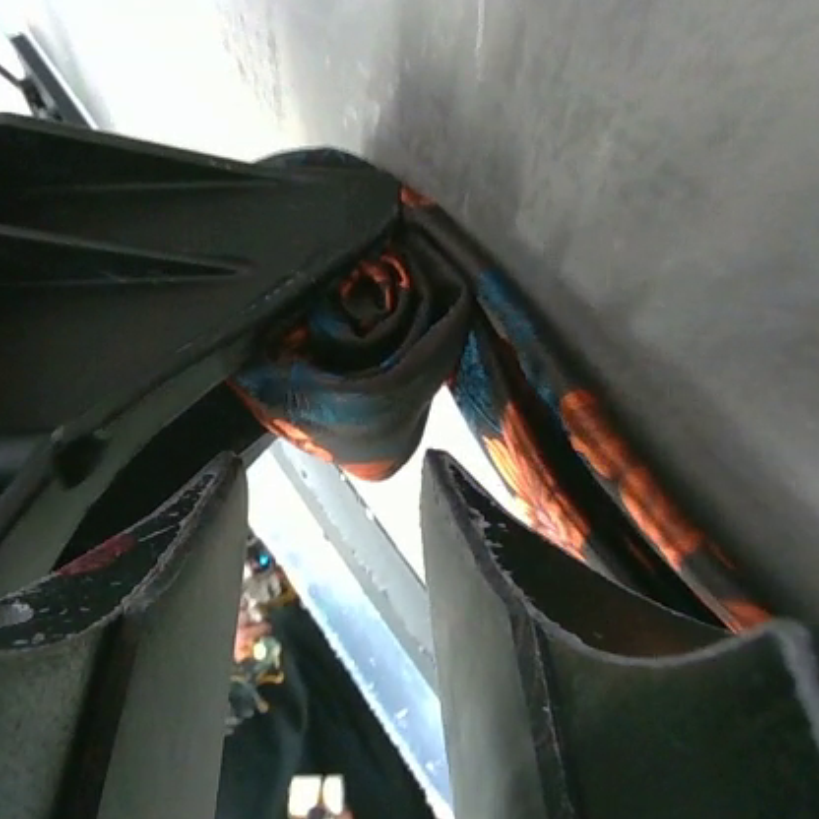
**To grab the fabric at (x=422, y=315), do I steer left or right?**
right

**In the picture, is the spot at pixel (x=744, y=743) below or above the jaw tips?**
below

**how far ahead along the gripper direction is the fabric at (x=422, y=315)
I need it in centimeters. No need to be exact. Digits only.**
2

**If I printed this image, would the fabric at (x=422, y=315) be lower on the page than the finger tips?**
no

